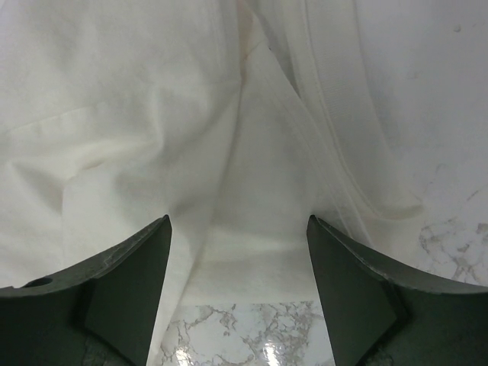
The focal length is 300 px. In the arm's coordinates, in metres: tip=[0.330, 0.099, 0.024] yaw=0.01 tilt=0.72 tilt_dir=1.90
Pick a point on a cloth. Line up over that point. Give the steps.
Cloth: pixel (146, 110)
Spot straight below the gripper: (243, 220)
Offset right in the picture ≈ -0.050 m
Offset up in the picture ≈ 0.057 m
Picture right, in the arm's axes = (cos(yaw), sin(yaw)) = (cos(0.01), sin(0.01)) = (1.000, 0.010)
Picture up, in the arm's axes = (-sin(yaw), cos(yaw)) = (-0.010, 1.000)
Move = offset right * picture right + offset up * picture up = -0.050 * (1.000, 0.010) + 0.057 * (-0.010, 1.000) = (-0.051, 0.057) m
Goal = tip + move = (0.330, 0.099) + (-0.051, 0.057) = (0.279, 0.156) m
Distance to move = sqrt((-0.051)^2 + 0.057^2) = 0.076 m
Lined up before the move (within 0.02 m)? 0.076 >= 0.02, so no
